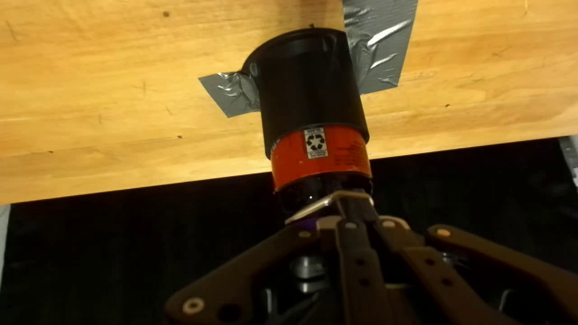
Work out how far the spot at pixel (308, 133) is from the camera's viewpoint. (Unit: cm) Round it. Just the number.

22

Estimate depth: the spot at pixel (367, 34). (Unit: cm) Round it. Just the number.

24

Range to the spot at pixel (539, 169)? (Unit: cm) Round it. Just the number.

89

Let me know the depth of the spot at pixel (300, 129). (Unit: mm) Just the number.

219

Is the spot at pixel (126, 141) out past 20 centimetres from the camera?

yes

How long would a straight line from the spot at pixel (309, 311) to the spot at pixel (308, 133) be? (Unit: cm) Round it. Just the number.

14

